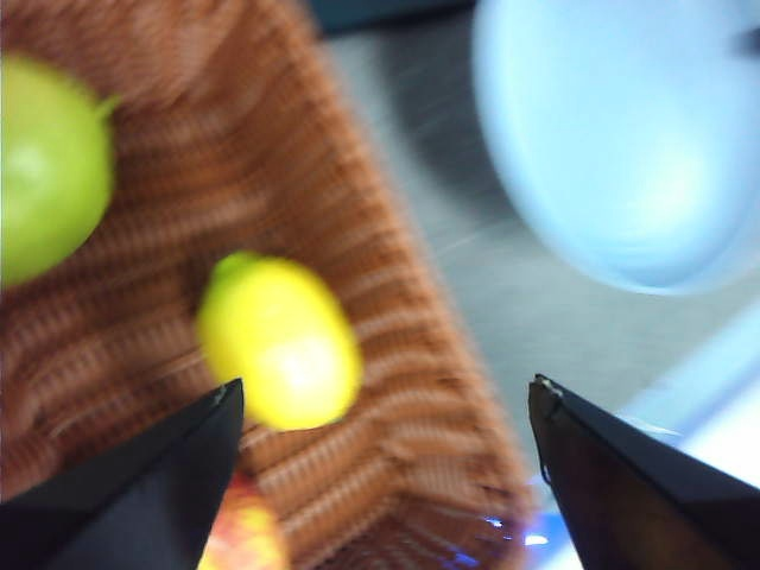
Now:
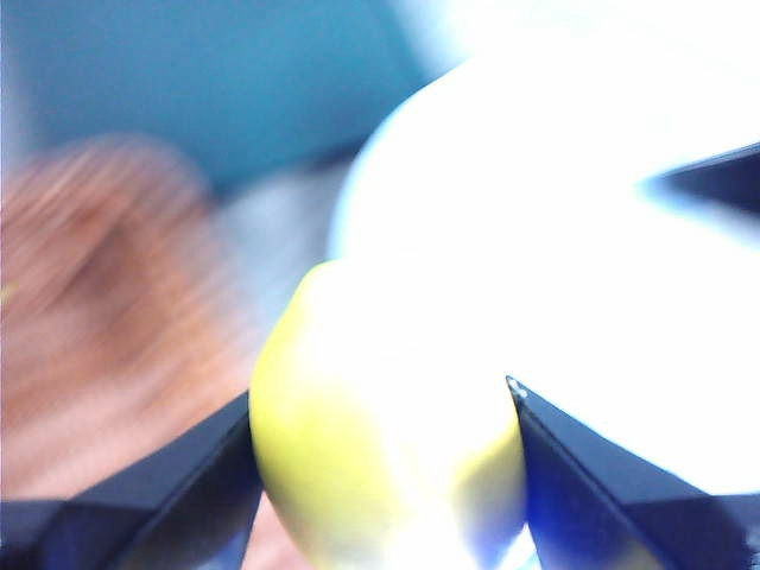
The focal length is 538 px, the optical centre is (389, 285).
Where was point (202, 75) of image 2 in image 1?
out of view
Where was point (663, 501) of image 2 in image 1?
on the gripper
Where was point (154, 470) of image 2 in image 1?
on the gripper
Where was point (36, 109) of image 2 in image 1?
out of view
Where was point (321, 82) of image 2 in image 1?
out of view
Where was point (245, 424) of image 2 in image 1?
on the gripper
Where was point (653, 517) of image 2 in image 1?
on the gripper
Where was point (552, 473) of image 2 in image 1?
on the gripper
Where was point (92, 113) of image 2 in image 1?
out of view
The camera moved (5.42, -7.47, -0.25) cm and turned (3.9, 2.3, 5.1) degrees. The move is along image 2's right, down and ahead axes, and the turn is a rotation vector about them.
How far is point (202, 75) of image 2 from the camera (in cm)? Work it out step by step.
Match in image 1: out of view, so can't triangulate
Estimated depth ≈ 33.6 cm
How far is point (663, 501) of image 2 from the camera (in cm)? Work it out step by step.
Match in image 1: it moves with the camera, so can't triangulate
Estimated depth ≈ 8.2 cm
